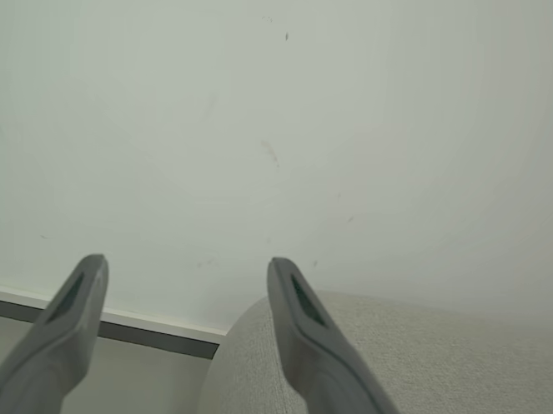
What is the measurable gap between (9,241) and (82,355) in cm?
72.9

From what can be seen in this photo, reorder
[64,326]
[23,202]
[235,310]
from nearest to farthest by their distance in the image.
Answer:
[64,326] → [23,202] → [235,310]

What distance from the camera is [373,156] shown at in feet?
2.224

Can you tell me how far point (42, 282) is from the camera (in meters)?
0.699

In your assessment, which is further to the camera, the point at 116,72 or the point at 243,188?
the point at 243,188

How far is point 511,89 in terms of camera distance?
660 millimetres

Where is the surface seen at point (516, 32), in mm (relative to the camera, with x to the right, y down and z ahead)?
(318, -234, 632)

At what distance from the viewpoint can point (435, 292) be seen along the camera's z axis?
78.6cm

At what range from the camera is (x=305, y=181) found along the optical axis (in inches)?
26.80

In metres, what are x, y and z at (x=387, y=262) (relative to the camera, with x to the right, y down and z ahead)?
(0.187, 0.098, 0.752)

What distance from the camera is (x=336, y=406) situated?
70mm

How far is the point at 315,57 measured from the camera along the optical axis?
615 mm

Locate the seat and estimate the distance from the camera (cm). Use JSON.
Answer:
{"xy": [453, 409], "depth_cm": 32.9}

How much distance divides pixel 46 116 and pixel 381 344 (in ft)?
1.857

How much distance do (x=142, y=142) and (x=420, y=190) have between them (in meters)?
0.448

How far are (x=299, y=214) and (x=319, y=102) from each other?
0.588 feet

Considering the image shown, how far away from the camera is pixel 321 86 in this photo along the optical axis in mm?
631

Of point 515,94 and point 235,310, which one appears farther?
point 235,310
